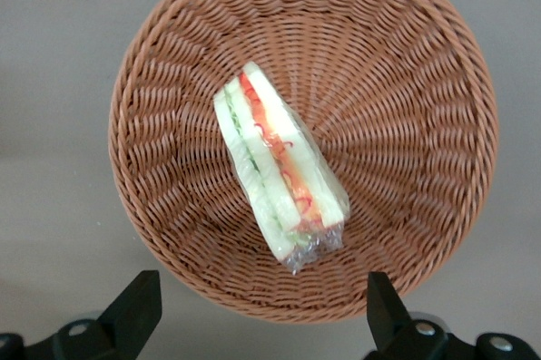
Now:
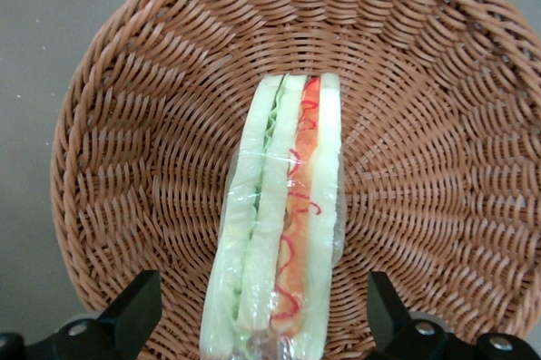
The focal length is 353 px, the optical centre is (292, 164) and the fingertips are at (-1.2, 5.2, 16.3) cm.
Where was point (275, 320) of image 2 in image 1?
[303, 214]
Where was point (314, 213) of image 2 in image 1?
[289, 147]
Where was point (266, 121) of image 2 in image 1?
[231, 120]
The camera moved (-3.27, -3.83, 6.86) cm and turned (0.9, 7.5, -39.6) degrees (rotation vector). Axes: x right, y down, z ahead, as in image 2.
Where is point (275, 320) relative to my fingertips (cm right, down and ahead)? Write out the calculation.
Match in image 1: (303, 214)
Lens distortion: small
Without the rotation = (303, 214) rotated by (-0.9, -7.5, 39.6) degrees = (223, 200)
Parallax in y = 200 - 320 = -120 px
Pixels from centre = 200 - 164 = 36 px
Depth = (focal length * move down - pixels from centre * move ahead) / parallax = (353 * (-3.83) - 36 * 6.86) / (-120) = (-1351.99 - 246.96) / (-120) = -1598.95 / (-120) = 13.3 cm
Right of the camera = (x - centre x) * depth / focal length = (275 - 292) * 13.3 / 353 = -0.6 cm
Down from the camera = (y - centre y) * depth / focal length = (320 - 164) * 13.3 / 353 = 5.9 cm
Offset = (right, down, depth) - fingertips = (-0.6, 5.9, 13.3) - (-1.2, 5.2, 16.3) = (0.6, 0.7, -3.0) cm
Between the fingers? maybe
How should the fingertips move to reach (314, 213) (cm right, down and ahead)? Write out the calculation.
Match in image 1: (289, 147)
Lens distortion: small
Without the rotation = (289, 147) rotated by (-0.9, -7.5, 39.6) degrees = (256, 139)
Parallax in y = 139 - 213 = -74 px
Pixels from centre = 139 - 164 = -25 px
Depth = (focal length * move down - pixels from centre * move ahead) / parallax = (353 * (-3.83) - (-25) * 6.86) / (-74) = (-1351.99 - (-171.5)) / (-74) = -1180.49 / (-74) = 16.0 cm
Right of the camera = (x - centre x) * depth / focal length = (314 - 292) * 16.0 / 353 = 1.0 cm
Down from the camera = (y - centre y) * depth / focal length = (213 - 164) * 16.0 / 353 = 2.2 cm
Offset = (right, down, depth) - fingertips = (1.0, 2.2, 16.0) - (-1.2, 5.2, 16.3) = (2.2, -3.0, -0.3) cm
Between the fingers? no
